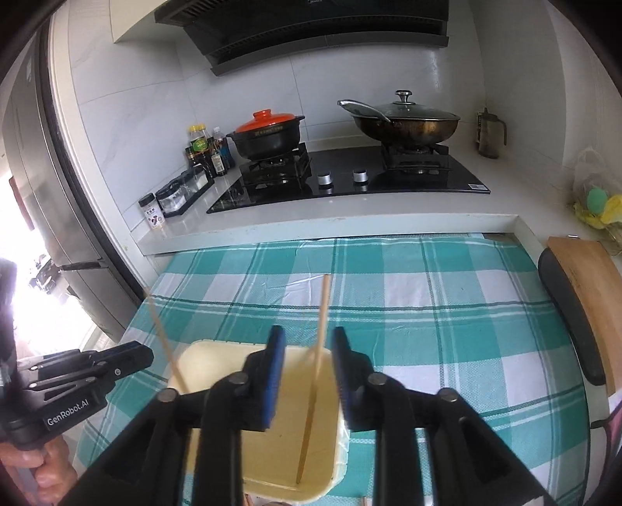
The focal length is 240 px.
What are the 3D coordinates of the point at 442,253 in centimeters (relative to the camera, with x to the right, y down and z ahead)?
(25.7, -3.0, 40.2)

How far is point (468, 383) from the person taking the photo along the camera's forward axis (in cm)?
22.8

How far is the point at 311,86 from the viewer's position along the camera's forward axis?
72.6 cm

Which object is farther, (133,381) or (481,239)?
(481,239)

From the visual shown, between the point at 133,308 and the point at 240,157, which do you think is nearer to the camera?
the point at 133,308

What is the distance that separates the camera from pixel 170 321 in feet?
1.375

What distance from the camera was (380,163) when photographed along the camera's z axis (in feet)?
2.105

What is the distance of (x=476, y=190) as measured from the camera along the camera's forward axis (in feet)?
1.459

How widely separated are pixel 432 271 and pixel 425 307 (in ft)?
0.271

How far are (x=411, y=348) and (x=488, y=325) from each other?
13.3 cm

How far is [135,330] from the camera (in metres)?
0.416

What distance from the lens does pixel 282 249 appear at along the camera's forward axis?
0.505m

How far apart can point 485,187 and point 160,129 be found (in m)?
1.066

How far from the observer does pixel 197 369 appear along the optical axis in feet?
0.678

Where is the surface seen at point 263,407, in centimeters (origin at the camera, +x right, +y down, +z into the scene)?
(-1.4, 4.5, 6.7)

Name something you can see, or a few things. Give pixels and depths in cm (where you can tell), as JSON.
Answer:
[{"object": "holder", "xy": [217, 366], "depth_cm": 21.3}, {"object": "cutting board", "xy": [587, 304]}]

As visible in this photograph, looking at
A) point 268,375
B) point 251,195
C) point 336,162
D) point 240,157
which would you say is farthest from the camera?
point 240,157

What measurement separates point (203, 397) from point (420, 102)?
104.2 cm
